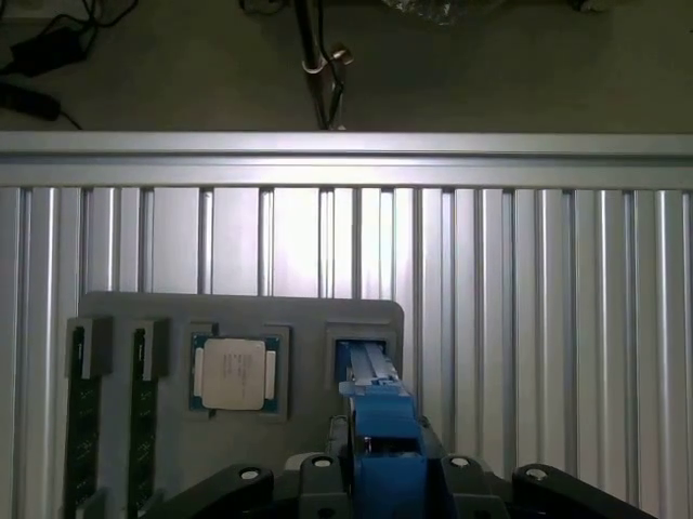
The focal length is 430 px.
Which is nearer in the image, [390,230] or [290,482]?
[290,482]

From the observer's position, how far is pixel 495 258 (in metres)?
0.280

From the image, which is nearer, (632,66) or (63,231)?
(63,231)

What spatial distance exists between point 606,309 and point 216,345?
253 mm

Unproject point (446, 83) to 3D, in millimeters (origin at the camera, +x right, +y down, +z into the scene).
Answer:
(260, -467, 1093)

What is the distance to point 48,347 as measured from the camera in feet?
0.899

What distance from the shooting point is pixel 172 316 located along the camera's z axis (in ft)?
0.888

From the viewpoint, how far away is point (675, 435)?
0.906 ft

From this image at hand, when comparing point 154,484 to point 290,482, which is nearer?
point 290,482

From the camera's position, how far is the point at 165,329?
267 mm

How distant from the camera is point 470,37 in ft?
3.623

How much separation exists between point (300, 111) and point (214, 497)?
1118mm

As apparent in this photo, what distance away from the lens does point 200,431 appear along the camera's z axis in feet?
0.876

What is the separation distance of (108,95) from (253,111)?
38.3 cm

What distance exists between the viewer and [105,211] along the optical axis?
278 mm

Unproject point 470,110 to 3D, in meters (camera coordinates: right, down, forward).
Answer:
(0.321, -0.396, 1.091)

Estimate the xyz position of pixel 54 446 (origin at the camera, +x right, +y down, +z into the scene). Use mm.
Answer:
(-188, 117, 272)

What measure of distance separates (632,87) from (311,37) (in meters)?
1.105

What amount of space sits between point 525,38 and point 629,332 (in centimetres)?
109.0

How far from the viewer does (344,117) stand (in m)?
1.085

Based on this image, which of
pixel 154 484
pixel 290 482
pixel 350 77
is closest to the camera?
pixel 290 482

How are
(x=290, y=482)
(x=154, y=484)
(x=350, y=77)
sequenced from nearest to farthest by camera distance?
(x=290, y=482) → (x=154, y=484) → (x=350, y=77)

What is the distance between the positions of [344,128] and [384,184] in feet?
2.810
